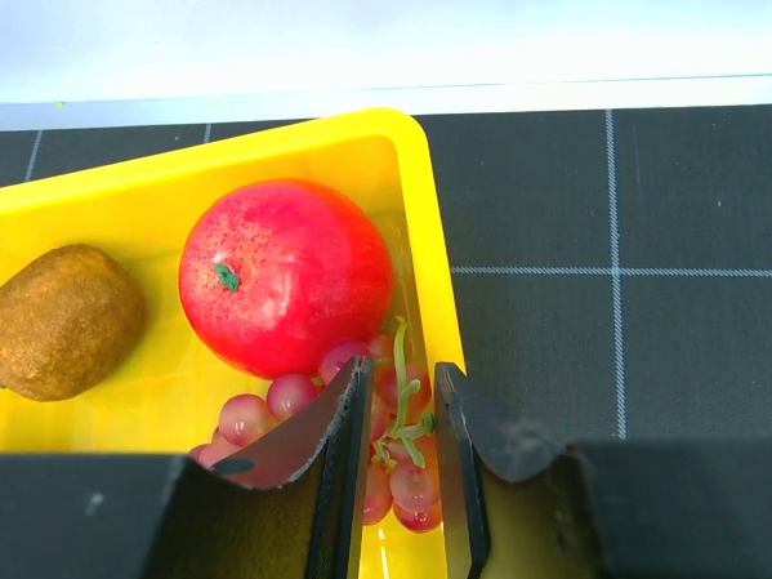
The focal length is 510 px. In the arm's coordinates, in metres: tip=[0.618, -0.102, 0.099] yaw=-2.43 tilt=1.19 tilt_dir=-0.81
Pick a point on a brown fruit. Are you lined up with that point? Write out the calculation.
Brown fruit: at (72, 310)
Where the gripper would land if lowered vertically: (407, 381)
Offset right in the picture ≈ -0.142 m
Offset up in the picture ≈ 0.036 m
Picture right, in the arm's axes = (cos(yaw), sin(yaw)) = (cos(-2.43), sin(-2.43)) = (-0.757, -0.653)
Picture up, in the arm's axes = (-sin(yaw), cos(yaw)) = (0.653, -0.757)
Move = offset right × picture right + offset up × picture up = -0.142 × (-0.757, -0.653) + 0.036 × (0.653, -0.757) = (0.131, 0.065) m
New position = tip + move = (0.618, -0.102) + (0.131, 0.065) = (0.749, -0.037) m
Length of the move = √(0.131² + 0.065²) = 0.146 m
Lined up (within 0.02 m)? 0.146 ≥ 0.02, so no
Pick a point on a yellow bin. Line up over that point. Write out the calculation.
Yellow bin: at (135, 209)
Where the gripper would land if lowered vertically: (407, 381)
Offset right in the picture ≈ -0.119 m
Offset up in the picture ≈ 0.078 m
Picture right, in the arm's axes = (cos(yaw), sin(yaw)) = (cos(-2.43), sin(-2.43)) = (-0.757, -0.653)
Picture up, in the arm's axes = (-sin(yaw), cos(yaw)) = (0.653, -0.757)
Move = offset right × picture right + offset up × picture up = -0.119 × (-0.757, -0.653) + 0.078 × (0.653, -0.757) = (0.141, 0.019) m
New position = tip + move = (0.618, -0.102) + (0.141, 0.019) = (0.759, -0.083) m
Length of the move = √(0.141² + 0.019²) = 0.142 m
Lined up before moving (within 0.02 m)? 0.142 ≥ 0.02, so no
